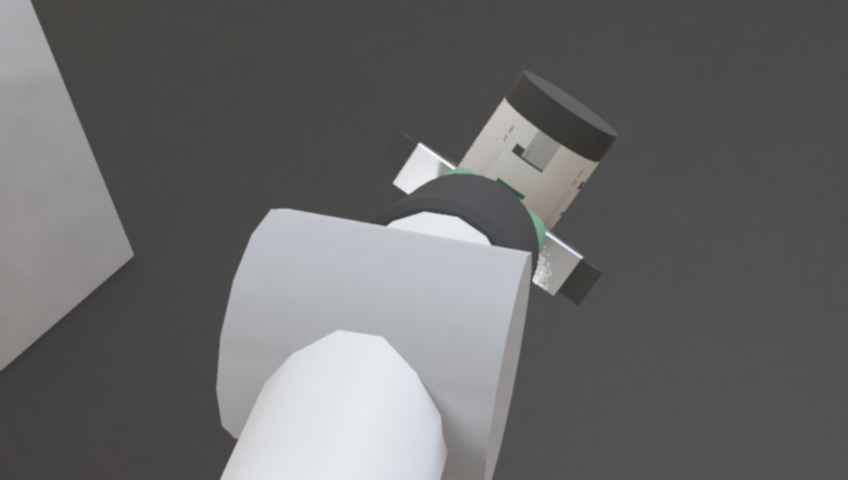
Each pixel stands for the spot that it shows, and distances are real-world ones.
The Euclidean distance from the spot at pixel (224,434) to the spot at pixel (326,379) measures 1.3 m.
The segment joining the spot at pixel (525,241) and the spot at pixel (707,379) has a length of 1.2 m.
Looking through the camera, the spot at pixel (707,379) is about 1.5 m away.
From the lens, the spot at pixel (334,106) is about 1.8 m away.
